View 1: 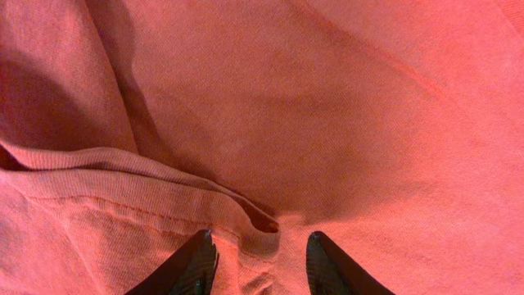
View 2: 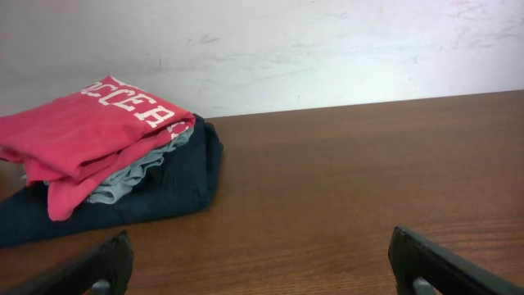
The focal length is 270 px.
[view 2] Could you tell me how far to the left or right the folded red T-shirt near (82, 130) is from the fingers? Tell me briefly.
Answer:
21 cm to the left, more or less.
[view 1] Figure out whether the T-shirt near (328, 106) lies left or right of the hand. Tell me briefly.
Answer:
Right.
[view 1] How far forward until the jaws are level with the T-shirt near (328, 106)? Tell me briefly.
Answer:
3 cm ahead.
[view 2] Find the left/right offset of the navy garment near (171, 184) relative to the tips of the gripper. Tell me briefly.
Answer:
12 cm to the left or so.
